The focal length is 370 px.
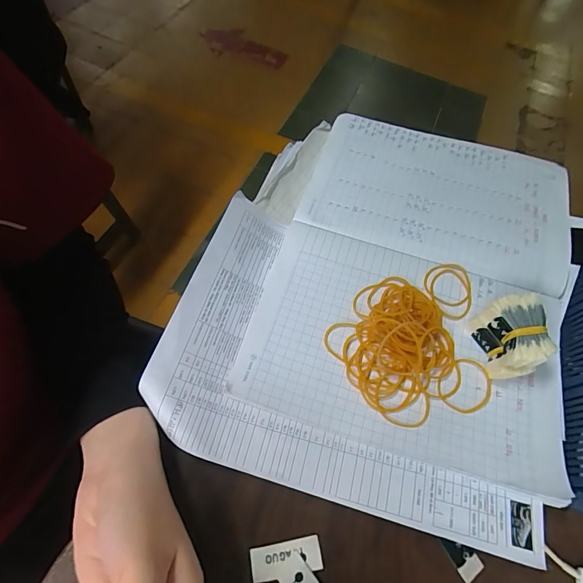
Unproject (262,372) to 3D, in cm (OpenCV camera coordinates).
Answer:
(-2.2, 6.3, 28.8)

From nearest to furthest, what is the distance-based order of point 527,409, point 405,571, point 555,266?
point 405,571 < point 527,409 < point 555,266

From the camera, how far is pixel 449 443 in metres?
0.27

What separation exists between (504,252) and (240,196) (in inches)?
9.53

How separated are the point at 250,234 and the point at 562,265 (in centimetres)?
28.0

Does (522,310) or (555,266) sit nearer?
(522,310)

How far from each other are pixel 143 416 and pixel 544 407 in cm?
30.0

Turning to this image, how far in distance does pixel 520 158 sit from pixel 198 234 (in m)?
0.94

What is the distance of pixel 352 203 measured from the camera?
358mm

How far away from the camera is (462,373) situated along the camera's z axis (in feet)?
0.97

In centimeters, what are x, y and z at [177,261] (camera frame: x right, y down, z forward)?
(-34.2, -9.2, 113.0)

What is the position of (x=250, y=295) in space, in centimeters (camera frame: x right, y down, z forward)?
(-3.5, 0.3, 31.5)

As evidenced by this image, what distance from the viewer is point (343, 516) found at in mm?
270

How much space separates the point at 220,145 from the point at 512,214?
1.20 metres

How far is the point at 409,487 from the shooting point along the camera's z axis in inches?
10.35

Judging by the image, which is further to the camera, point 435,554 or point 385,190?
point 385,190

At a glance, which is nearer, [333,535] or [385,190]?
[333,535]

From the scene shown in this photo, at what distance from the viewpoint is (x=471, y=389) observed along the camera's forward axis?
0.29 meters

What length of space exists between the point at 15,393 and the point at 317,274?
25.2cm

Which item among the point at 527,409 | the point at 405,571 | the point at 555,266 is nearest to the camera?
the point at 405,571

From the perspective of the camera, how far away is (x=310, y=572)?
0.25 m

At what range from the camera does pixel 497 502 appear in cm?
25.6

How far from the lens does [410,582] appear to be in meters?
0.25
